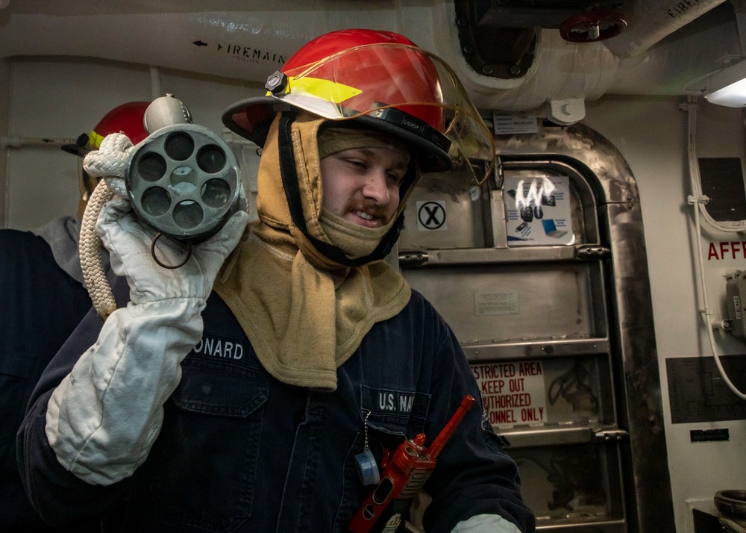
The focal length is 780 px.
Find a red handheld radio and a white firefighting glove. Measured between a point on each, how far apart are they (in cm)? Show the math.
Red handheld radio: at (403, 478), depth ≈ 100.5 cm
White firefighting glove: at (133, 348), depth ≈ 79.3 cm
Difference in the image plane ≈ 34.2 cm
Depth difference = 100.5 - 79.3 = 21.2 cm
Straight-line distance = √(difference in the image plane² + depth difference²) = √(34.2² + 21.2²) = 40.2 cm
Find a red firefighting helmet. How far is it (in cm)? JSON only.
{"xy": [375, 96], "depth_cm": 107.2}
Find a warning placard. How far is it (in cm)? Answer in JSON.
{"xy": [512, 392], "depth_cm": 163.7}
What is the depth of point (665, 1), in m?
1.284
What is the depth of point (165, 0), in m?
1.355
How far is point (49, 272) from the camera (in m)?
1.260
